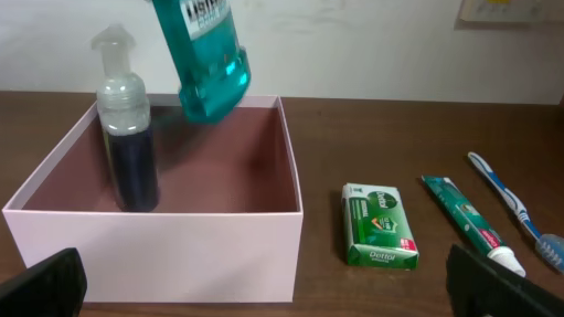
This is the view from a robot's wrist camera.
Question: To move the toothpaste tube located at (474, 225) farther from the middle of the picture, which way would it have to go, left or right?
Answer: right

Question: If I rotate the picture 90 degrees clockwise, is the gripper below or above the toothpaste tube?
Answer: above

